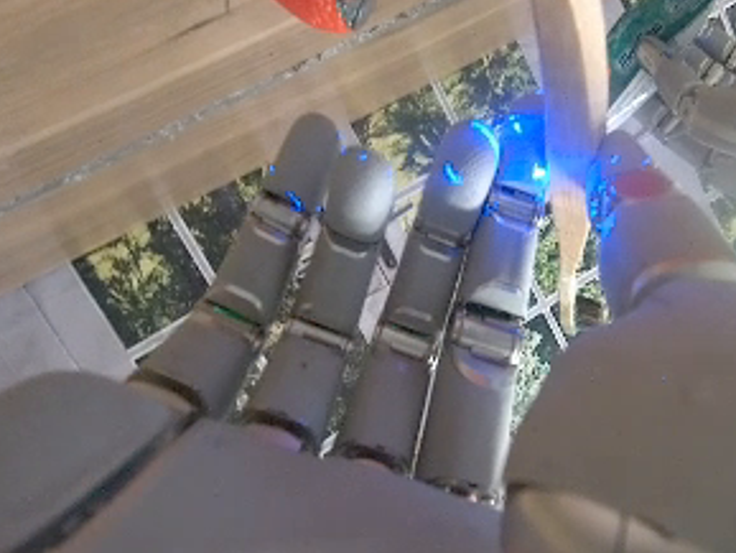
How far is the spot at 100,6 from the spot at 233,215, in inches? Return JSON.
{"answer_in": 17.2}
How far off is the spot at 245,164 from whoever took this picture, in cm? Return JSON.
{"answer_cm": 62.5}
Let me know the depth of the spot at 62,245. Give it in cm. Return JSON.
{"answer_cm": 57.9}
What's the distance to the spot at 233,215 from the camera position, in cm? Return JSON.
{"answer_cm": 68.0}
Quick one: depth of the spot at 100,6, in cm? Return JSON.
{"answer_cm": 24.7}
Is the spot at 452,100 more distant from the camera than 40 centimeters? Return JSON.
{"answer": true}
